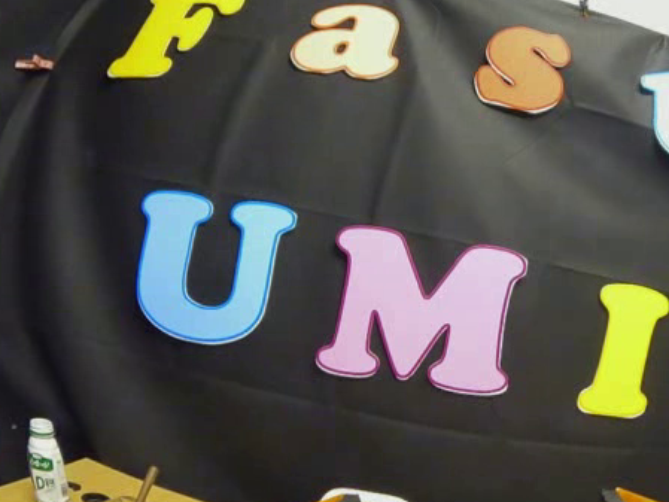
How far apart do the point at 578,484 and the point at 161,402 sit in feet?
2.928

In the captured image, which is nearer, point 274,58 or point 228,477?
point 228,477

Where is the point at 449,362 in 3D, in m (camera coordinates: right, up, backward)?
(0.213, -0.241, -0.875)

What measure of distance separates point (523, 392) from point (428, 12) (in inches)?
39.58

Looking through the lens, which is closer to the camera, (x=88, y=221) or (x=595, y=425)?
(x=595, y=425)

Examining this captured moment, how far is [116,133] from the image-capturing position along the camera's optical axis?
100.9 cm

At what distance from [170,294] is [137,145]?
0.384m

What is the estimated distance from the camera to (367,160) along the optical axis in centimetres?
96.3

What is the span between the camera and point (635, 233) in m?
0.875

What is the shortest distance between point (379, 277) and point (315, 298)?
0.131 meters

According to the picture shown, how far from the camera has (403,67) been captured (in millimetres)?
997

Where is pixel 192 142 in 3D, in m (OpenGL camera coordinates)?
(-0.321, 0.265, -0.998)

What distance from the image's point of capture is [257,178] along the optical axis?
97.2 centimetres

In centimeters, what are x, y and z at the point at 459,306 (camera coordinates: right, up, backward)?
(23.7, -11.9, -89.2)

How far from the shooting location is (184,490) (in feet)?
2.896

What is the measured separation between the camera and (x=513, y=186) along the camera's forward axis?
928 millimetres

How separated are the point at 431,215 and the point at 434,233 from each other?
0.135 feet

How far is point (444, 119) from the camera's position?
3.169ft

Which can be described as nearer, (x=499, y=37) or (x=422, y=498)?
(x=422, y=498)

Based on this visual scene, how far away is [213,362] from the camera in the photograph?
919 mm

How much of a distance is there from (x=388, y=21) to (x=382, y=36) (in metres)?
0.056
